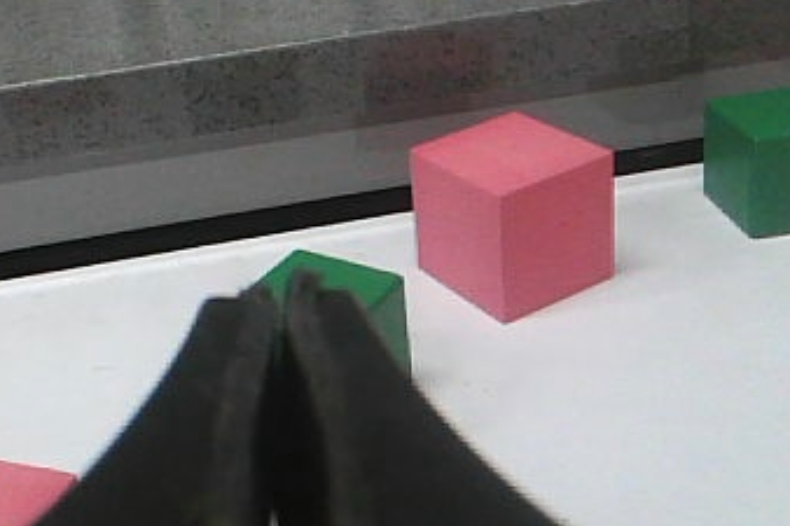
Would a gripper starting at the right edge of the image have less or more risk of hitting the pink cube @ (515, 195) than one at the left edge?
More.
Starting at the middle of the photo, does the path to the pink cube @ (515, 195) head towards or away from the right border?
Towards.
